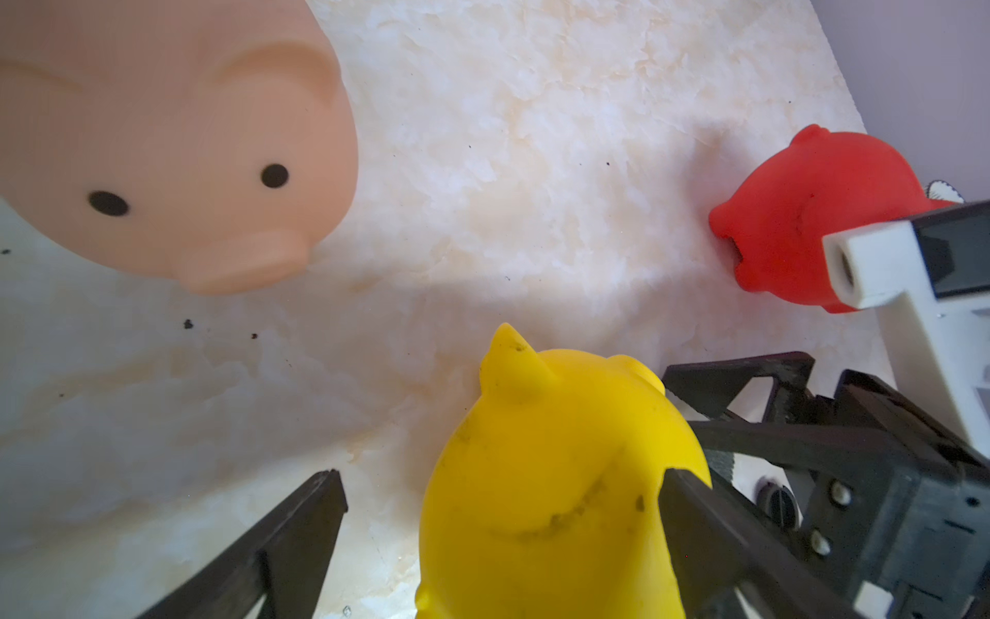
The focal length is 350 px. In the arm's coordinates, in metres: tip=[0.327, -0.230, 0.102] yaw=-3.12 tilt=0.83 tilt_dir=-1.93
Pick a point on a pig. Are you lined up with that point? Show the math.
Pig: at (180, 136)
Going straight down, the gripper lands at: (432, 453)
Offset right in the image ≈ -0.084 m
Offset up in the image ≈ 0.081 m
Image right, in the arm's axes = (cos(yaw), sin(yaw)) = (cos(-3.12), sin(-3.12)) = (-1.000, -0.022)
Image up, in the arm's axes = (-sin(yaw), cos(yaw)) = (0.022, -1.000)
Move = offset right * image right + offset up * image up = -0.084 * (-1.000, -0.022) + 0.081 * (0.022, -1.000) = (0.086, -0.079) m
Goal = tip + move = (0.327, -0.230) + (0.086, -0.079) = (0.413, -0.309) m
Length of the move = sqrt(0.086^2 + (-0.079)^2) = 0.117 m
Lined up (within 0.02 m)? 0.117 >= 0.02, so no
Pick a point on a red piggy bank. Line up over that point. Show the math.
Red piggy bank: at (837, 183)
Going straight down, the gripper lands at: (432, 453)
Offset right in the image ≈ 0.234 m
Offset up in the image ≈ 0.147 m
Image right, in the arm's axes = (cos(yaw), sin(yaw)) = (cos(-3.12), sin(-3.12)) = (-1.000, -0.022)
Image up, in the arm's axes = (-sin(yaw), cos(yaw)) = (0.022, -1.000)
Move = offset right * image right + offset up * image up = 0.234 * (-1.000, -0.022) + 0.147 * (0.022, -1.000) = (-0.231, -0.152) m
Goal = tip + move = (0.327, -0.230) + (-0.231, -0.152) = (0.096, -0.382) m
Length of the move = sqrt((-0.231)^2 + (-0.152)^2) = 0.277 m
Lined up before moving (within 0.02 m)? 0.277 >= 0.02, so no
